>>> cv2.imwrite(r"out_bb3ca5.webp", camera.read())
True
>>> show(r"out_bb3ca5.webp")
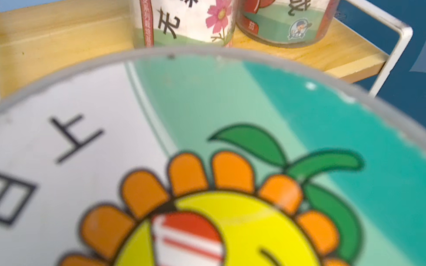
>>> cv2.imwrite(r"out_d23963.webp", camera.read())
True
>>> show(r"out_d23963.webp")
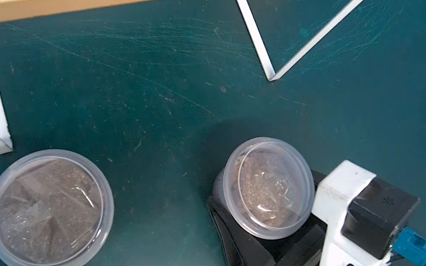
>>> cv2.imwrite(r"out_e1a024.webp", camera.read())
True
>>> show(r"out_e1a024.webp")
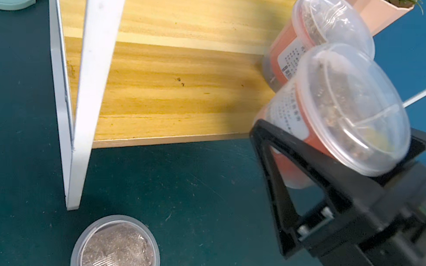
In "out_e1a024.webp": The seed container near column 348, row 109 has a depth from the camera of 169 mm.
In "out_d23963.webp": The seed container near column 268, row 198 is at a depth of 238 mm.
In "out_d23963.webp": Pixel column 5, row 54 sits 252 mm from the camera.
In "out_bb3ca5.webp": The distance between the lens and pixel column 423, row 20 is 637 mm.
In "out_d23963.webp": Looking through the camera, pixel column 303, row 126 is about 341 mm away.
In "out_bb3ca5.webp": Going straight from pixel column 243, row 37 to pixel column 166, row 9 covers 82 mm.
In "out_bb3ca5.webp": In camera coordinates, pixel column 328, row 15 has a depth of 244 mm.
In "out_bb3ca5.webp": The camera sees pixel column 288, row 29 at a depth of 238 mm.
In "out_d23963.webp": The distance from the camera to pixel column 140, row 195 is 259 mm.
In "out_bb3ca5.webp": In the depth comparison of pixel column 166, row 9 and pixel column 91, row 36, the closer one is pixel column 166, row 9.
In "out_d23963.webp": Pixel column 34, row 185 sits 182 mm from the camera.
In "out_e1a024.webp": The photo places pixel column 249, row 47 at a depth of 292 mm.
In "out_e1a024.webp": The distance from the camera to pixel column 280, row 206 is 180 mm.
